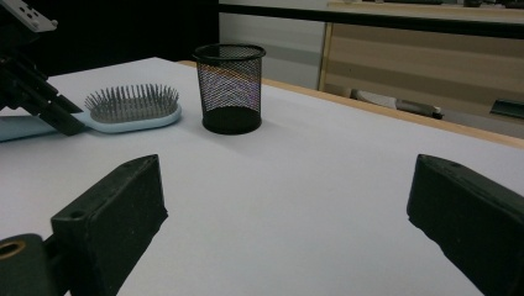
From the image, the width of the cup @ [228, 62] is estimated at 7.3 centimeters.
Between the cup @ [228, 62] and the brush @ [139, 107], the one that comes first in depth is the cup.
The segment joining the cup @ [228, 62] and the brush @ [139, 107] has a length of 14.5 centimeters.
